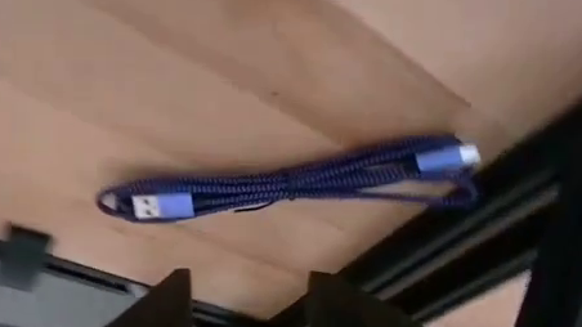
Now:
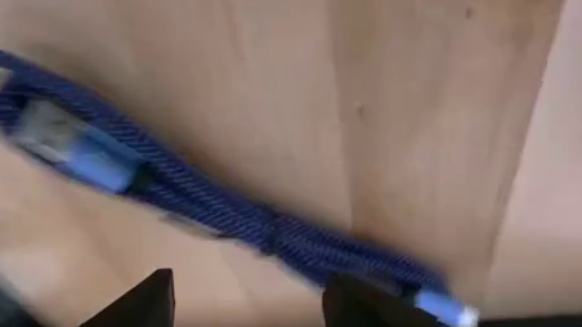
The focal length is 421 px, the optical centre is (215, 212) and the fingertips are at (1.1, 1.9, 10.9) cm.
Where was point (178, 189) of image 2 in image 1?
[218, 195]
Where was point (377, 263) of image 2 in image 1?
[370, 160]
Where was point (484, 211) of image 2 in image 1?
[411, 80]
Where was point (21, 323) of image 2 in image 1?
[236, 324]
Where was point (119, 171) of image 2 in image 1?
[187, 205]
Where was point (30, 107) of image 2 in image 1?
[133, 203]
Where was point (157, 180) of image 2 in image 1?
[205, 198]
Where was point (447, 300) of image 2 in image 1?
[440, 153]
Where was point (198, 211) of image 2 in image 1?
[239, 200]
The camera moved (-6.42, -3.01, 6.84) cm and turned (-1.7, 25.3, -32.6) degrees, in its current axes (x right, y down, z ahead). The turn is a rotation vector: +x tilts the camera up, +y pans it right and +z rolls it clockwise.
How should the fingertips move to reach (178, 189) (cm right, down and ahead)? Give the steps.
Match in image 1: (218, 195)
Lens distortion: small
Corrected for the turn = (218, 195) rotated by (1.7, -25.3, 32.6) degrees = (45, 130)
Shift in x = 45 − 178 = -133 px
Pixels from centre = 45 − 215 = -170 px
Depth = (focal length × move right − pixels from centre × move ahead) / shift = (421 × (-6.42) − (-170) × 6.84) / (-133) = (-2702.82 − (-1162.8)) / (-133) = -1540.02 / (-133) = 11.6 cm
Right of the camera = (x − centre x) × depth / focal length = (178 − 215) × 11.6 / 421 = -1.0 cm
Down from the camera = (y − centre y) × depth / focal length = (189 − 212) × 11.6 / 421 = -0.6 cm
Offset = (right, down, depth) − fingertips = (-1.0, -0.6, 11.6) − (1.1, 1.9, 10.9) = (-2.1, -2.5, 0.7) cm
If I closed now, would that point be between the fingertips? no
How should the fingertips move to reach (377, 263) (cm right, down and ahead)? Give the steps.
Match in image 1: (370, 160)
Lens distortion: small
Corrected for the turn = (370, 160) rotated by (1.7, -25.3, 32.6) degrees = (194, 187)
Shift in x = 194 − 377 = -183 px
Pixels from centre = 194 − 215 = -21 px
Depth = (focal length × move right − pixels from centre × move ahead) / shift = (421 × (-6.42) − (-21) × 6.84) / (-183) = (-2702.82 − (-143.64)) / (-183) = -2559.18 / (-183) = 14.0 cm
Right of the camera = (x − centre x) × depth / focal length = (377 − 215) × 14.0 / 421 = 5.4 cm
Down from the camera = (y − centre y) × depth / focal length = (263 − 212) × 14.0 / 421 = 1.7 cm
Offset = (right, down, depth) − fingertips = (5.4, 1.7, 14.0) − (1.1, 1.9, 10.9) = (4.3, -0.2, 3.1) cm
If I closed now, would that point be between the fingertips? no
